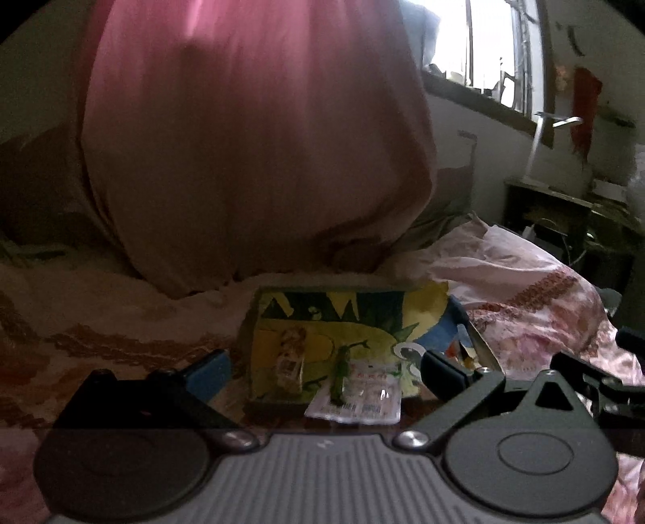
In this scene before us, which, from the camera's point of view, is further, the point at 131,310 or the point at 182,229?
the point at 182,229

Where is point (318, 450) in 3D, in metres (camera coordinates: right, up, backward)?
(-0.002, -0.035, -0.055)

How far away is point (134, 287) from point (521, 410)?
1.916 ft

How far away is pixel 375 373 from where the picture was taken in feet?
1.235

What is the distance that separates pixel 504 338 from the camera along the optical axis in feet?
1.440

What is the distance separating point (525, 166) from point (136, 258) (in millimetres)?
1336

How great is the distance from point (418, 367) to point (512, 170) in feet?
3.243

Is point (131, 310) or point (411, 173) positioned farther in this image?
point (411, 173)

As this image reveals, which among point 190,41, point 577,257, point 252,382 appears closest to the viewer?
point 252,382

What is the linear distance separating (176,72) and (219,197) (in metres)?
0.328

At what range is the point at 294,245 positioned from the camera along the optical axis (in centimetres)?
72.1

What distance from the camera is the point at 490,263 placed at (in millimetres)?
556

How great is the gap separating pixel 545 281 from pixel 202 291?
0.697 meters

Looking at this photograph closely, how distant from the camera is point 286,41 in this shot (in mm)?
478

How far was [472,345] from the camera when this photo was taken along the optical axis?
44.1 cm

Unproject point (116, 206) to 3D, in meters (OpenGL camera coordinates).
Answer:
(-0.433, 0.150, -0.495)

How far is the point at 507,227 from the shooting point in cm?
102.8

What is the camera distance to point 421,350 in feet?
1.468

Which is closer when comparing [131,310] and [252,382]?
[252,382]

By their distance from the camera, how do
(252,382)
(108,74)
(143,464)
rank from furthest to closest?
(108,74) > (252,382) > (143,464)

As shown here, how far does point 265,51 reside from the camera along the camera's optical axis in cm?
48.9

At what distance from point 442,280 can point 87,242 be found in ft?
2.810

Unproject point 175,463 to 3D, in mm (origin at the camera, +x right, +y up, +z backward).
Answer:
(-30, -37, -46)
